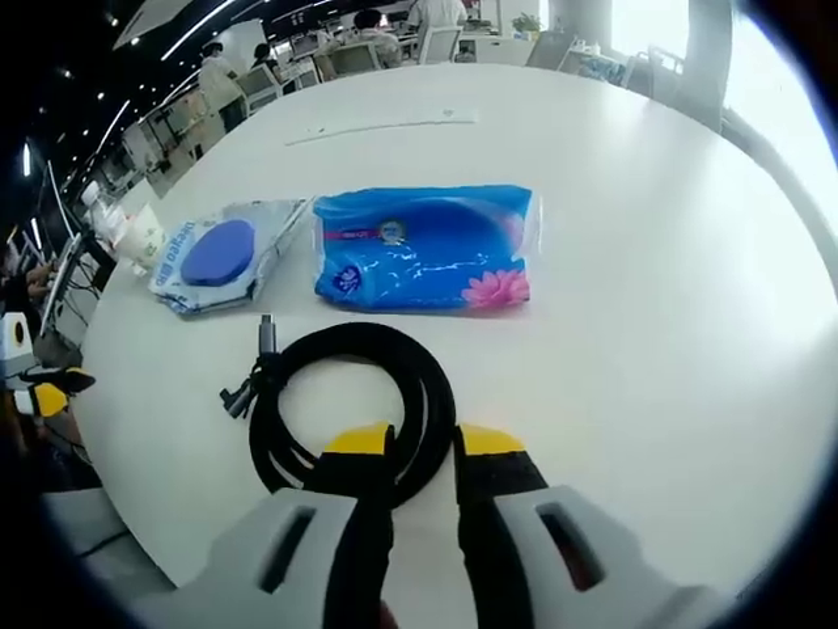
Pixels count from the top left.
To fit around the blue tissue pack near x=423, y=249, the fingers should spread 7.5cm.
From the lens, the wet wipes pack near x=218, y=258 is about 20.0cm away.
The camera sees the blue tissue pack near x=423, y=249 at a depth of 16.4cm.
